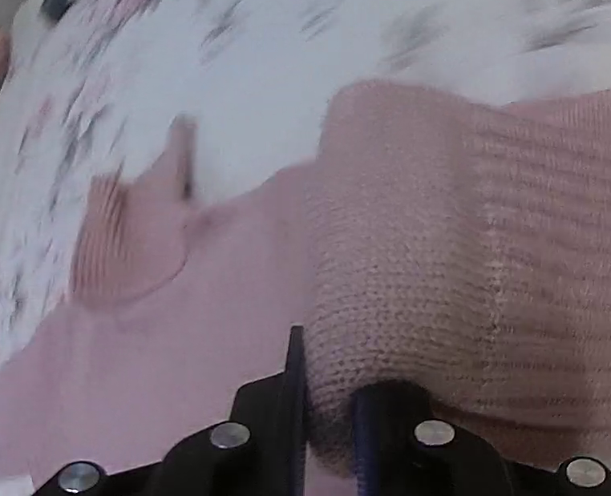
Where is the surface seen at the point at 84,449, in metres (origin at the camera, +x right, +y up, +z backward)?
(-0.201, -0.185, -0.390)

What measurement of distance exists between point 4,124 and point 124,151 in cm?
71.5

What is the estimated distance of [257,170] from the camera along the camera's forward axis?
0.333 meters

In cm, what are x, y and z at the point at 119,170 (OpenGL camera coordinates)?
(-20.8, 8.4, -51.5)

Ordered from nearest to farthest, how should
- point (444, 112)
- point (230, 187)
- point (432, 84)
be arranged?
point (444, 112) < point (432, 84) < point (230, 187)

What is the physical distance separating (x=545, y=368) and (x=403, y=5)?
0.242 meters

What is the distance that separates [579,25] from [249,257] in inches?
9.17

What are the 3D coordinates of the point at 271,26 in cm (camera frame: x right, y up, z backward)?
(-3.0, 18.5, -38.4)

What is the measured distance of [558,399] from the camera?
10.8 centimetres

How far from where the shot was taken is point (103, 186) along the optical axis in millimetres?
473

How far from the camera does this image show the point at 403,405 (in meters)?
0.089

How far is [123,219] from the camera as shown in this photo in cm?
45.6

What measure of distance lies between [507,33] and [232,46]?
0.282 m

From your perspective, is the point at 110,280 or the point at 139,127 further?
the point at 139,127

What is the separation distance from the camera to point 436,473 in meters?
0.071

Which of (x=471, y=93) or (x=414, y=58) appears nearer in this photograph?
(x=471, y=93)

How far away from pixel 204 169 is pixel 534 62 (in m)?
0.269

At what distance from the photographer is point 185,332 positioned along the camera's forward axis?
0.344 m

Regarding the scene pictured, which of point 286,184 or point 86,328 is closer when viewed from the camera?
point 286,184

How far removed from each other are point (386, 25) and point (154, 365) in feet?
0.966

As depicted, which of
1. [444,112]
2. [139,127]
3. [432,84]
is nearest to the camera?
[444,112]

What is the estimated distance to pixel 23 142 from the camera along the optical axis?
0.817 m

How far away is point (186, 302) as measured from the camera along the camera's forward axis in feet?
1.160
